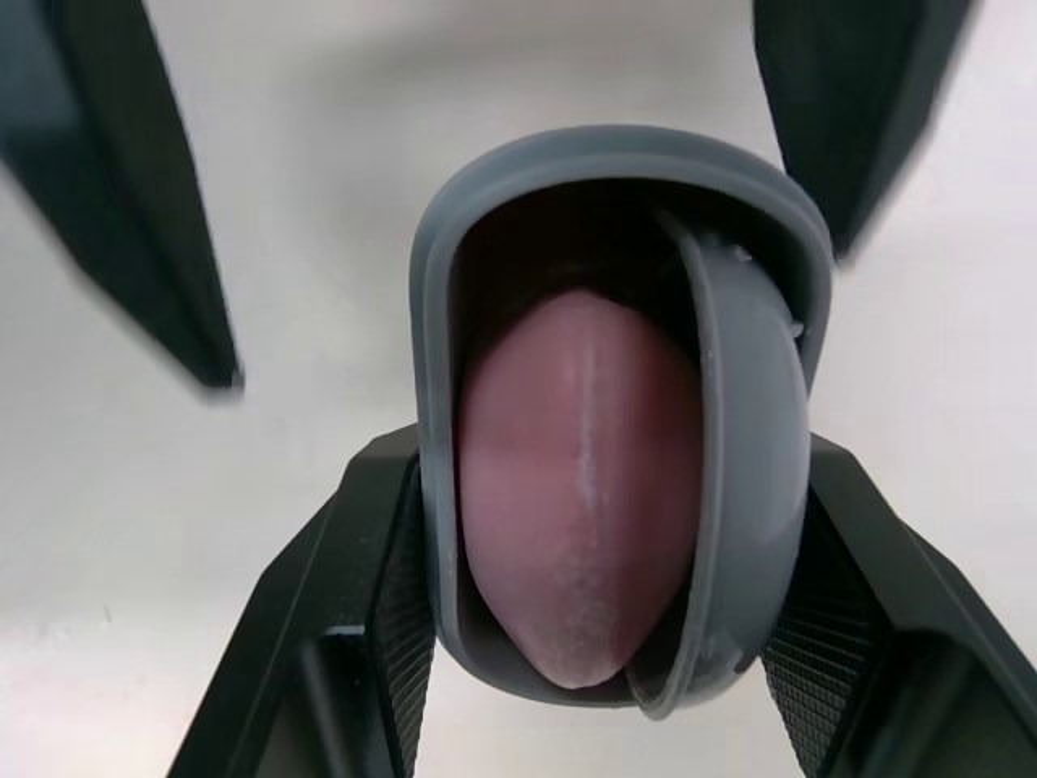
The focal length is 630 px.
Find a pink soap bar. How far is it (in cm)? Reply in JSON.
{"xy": [580, 409], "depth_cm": 5.5}
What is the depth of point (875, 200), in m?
0.060
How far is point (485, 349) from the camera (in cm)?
6.3
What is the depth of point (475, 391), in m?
0.062
